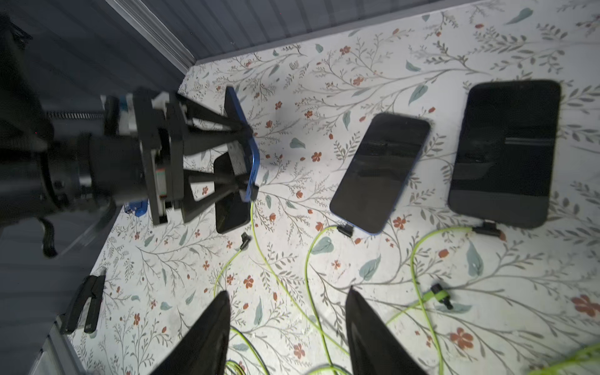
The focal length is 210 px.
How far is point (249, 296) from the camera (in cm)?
29.6
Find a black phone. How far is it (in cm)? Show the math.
Position in the image: (369, 189)
Opposite edges: (352, 224), (406, 116)
Span in pixels = √((406 - 352)² + (224 - 116)²) = 121 px
True span ≈ 14.8 cm
Depth = focal length · true span / span in pixels = 210 · 14.8 / 121 = 25.7 cm
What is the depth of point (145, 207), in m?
0.49
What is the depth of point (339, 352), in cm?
22.6
